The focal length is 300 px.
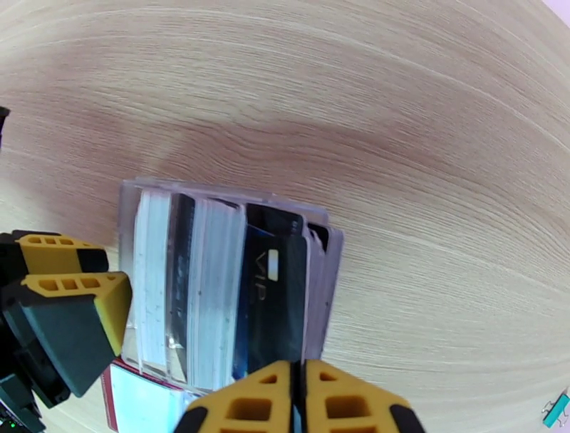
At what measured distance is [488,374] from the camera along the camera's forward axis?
0.197m

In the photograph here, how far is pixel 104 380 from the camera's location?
0.185 metres

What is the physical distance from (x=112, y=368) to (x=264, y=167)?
191 millimetres

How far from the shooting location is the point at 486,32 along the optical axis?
0.538 feet

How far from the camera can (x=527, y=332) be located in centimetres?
19.4

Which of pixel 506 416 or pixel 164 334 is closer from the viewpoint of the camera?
pixel 164 334

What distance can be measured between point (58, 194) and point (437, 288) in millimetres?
285

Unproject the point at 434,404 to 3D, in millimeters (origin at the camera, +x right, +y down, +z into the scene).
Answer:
(119, 155, 198)

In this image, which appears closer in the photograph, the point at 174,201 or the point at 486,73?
the point at 174,201

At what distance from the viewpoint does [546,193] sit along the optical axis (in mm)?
180

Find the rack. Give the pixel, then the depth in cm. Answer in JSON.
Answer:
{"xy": [149, 284], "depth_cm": 12.1}

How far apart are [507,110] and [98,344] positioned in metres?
0.299

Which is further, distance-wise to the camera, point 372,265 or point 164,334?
point 372,265

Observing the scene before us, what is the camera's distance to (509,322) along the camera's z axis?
192 millimetres

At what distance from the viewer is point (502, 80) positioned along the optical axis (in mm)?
169

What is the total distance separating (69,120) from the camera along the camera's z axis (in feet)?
0.539

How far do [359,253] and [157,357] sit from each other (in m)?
0.130

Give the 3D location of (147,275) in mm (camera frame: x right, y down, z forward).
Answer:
(-66, 23, 121)

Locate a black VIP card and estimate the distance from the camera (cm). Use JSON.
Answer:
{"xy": [274, 305], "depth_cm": 10.3}

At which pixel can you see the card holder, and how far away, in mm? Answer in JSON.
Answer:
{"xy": [139, 408], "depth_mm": 180}
